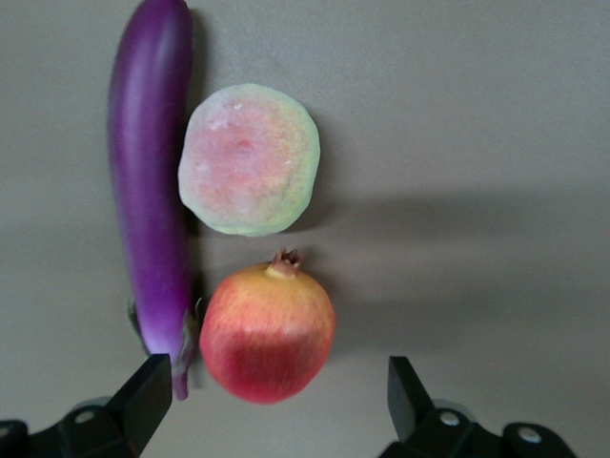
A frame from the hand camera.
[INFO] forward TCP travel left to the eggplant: 43 mm.
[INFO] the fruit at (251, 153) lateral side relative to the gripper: Left.
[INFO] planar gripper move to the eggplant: Left: 68 mm, then up: 143 mm.
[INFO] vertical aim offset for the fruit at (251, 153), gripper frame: Up: 94 mm.
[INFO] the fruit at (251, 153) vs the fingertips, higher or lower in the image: Higher.
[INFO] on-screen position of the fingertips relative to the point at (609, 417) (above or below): Above.
